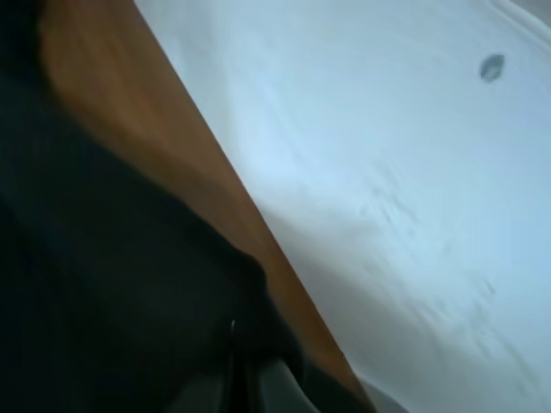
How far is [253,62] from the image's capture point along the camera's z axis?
0.53m

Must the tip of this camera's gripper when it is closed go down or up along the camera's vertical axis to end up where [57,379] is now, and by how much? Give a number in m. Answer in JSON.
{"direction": "down", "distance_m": 0.127}

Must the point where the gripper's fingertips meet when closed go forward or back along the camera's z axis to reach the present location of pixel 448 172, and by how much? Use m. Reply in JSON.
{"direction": "forward", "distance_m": 0.248}

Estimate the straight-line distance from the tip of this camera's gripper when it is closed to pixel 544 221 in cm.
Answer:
29.3

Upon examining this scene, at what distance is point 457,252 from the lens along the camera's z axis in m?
0.35

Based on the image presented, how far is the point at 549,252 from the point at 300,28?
34.1 centimetres

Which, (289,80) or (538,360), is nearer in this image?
(538,360)

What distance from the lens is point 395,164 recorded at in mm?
380

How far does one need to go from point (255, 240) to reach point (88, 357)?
0.26 metres

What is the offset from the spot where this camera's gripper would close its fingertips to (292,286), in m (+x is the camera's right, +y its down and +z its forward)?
(0.031, 0.072, 0.407)

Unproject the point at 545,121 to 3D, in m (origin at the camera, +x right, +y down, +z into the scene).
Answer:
(0.195, -0.062, 0.288)

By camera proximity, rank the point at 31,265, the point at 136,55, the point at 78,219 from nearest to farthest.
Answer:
the point at 31,265, the point at 78,219, the point at 136,55

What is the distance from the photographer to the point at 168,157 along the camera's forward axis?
55.7 centimetres

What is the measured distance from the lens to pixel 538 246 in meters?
0.30

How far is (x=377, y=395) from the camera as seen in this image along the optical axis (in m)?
0.43

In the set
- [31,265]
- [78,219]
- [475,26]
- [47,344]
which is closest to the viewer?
[475,26]

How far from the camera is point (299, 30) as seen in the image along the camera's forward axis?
0.45m

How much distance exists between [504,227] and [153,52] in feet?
2.13

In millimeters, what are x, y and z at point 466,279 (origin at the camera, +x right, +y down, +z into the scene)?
(167, 64, 345)

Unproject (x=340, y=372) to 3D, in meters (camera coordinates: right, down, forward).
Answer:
(0.076, 0.197, 0.452)

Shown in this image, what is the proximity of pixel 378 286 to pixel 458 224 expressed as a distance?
0.12 metres

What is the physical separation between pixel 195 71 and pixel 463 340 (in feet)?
1.80

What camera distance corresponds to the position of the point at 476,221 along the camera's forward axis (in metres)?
0.33

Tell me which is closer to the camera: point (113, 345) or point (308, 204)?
point (113, 345)

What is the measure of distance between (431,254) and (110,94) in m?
0.53

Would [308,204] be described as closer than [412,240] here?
No

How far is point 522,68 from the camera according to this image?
29.2 cm
